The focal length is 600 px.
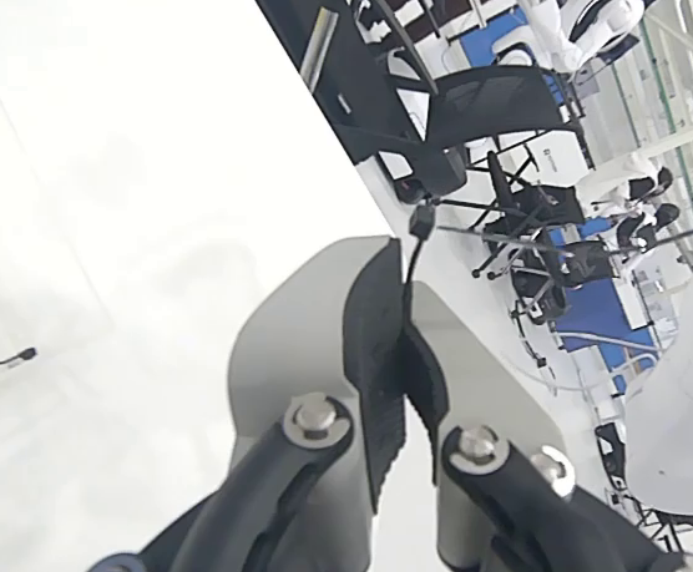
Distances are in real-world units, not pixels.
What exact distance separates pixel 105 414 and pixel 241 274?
0.148 m

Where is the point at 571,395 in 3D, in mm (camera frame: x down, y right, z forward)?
(807, 1655, 4254)

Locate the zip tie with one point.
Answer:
[419,224]

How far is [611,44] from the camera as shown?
2.334 metres

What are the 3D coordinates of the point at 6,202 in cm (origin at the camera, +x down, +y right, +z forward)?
(-3.5, -14.1, 25.5)

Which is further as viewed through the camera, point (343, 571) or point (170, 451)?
point (170, 451)

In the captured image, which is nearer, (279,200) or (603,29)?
(279,200)

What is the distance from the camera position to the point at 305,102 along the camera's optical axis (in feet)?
1.975

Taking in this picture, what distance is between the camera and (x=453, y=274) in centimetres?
340.5

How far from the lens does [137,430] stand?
27.1 centimetres

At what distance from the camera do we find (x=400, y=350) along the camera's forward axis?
117mm

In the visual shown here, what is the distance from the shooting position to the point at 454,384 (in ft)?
0.334

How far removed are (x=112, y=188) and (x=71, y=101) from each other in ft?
0.157

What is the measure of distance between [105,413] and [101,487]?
1.23 inches

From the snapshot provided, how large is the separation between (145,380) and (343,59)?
1058mm

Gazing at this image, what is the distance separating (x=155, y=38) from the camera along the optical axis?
0.398 m

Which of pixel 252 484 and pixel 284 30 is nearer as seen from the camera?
pixel 252 484

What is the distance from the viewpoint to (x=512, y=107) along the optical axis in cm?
122.0
